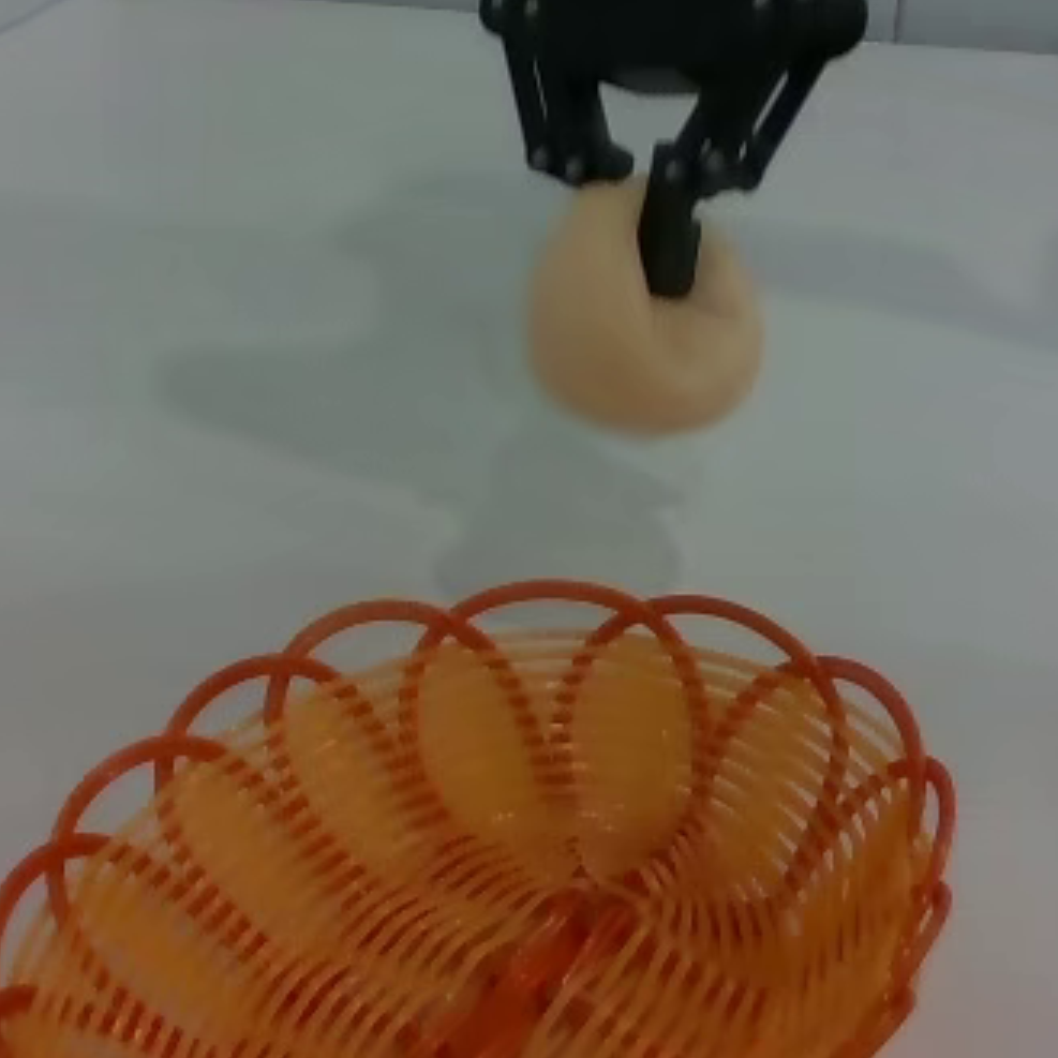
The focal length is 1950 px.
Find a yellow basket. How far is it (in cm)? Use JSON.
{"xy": [554, 905], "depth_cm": 36.6}
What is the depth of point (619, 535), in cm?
50.4
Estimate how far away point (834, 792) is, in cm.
37.5
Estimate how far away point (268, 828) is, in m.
0.363
